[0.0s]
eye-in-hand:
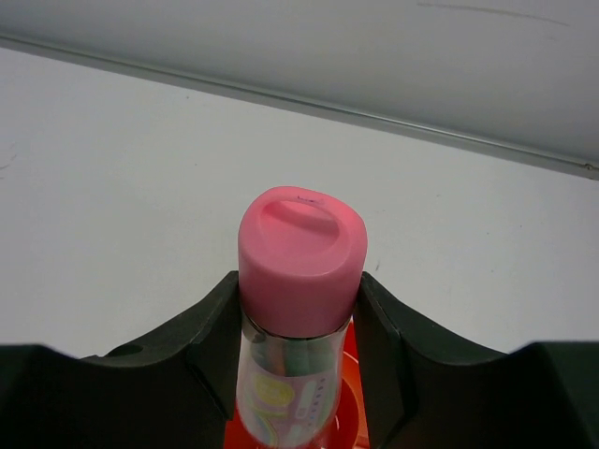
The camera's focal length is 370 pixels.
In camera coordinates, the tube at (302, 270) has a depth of eleven centimetres.
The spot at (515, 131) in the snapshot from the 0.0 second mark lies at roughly fifty-four centimetres from the camera.
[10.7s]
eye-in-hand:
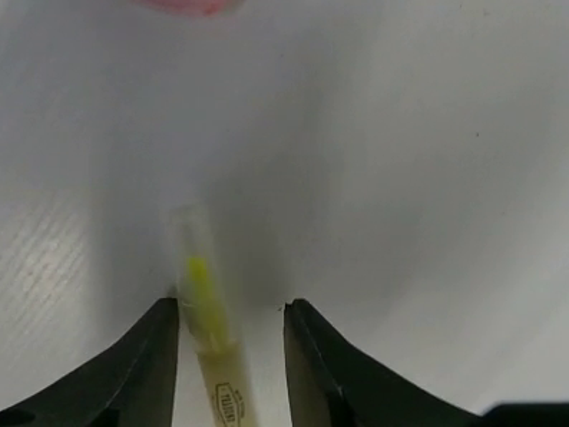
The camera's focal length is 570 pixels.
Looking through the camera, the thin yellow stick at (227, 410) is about sixteen centimetres away.
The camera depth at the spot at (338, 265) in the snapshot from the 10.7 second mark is fifteen centimetres.
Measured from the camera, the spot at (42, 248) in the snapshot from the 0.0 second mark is thirty-nine centimetres away.
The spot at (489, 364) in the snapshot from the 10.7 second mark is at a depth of eighteen centimetres.
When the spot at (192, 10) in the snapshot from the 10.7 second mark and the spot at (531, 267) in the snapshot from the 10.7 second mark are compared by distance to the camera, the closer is the spot at (192, 10) in the snapshot from the 10.7 second mark.
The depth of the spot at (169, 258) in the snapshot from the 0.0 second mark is forty centimetres.
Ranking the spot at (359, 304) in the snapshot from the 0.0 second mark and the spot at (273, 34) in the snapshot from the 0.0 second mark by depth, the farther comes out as the spot at (273, 34) in the snapshot from the 0.0 second mark.
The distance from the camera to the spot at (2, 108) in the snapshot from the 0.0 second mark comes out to fifty-one centimetres.
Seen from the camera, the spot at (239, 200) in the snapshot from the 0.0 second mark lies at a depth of forty-four centimetres.
